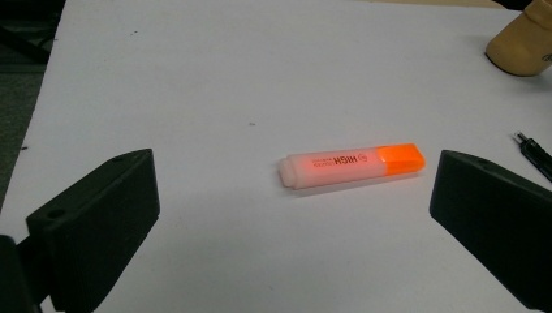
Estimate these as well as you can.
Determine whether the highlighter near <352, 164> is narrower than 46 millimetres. Yep.
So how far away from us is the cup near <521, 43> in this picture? ~355 millimetres.
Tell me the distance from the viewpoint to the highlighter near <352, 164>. ~208 millimetres.
